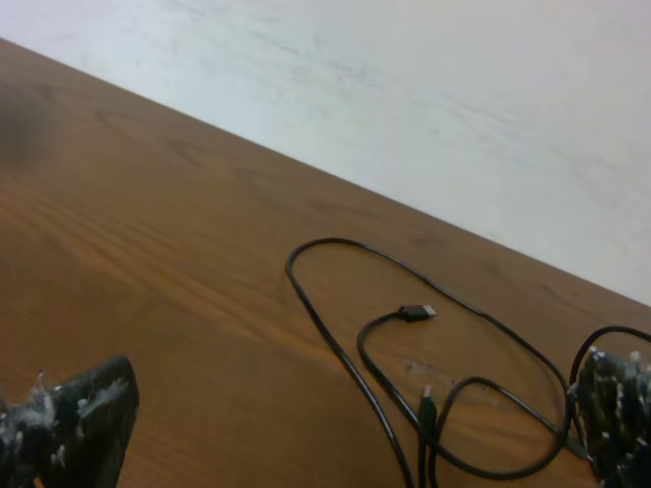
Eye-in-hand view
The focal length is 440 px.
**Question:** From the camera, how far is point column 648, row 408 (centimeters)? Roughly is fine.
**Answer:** 7 cm

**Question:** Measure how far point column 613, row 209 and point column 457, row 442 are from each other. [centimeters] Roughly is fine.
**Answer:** 41 cm

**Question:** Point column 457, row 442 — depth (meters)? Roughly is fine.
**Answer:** 0.30 m

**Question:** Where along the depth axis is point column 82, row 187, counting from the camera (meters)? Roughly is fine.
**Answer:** 0.43 m

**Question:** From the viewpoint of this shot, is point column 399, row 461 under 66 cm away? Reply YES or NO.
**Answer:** YES

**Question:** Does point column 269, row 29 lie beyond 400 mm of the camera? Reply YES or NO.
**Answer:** YES

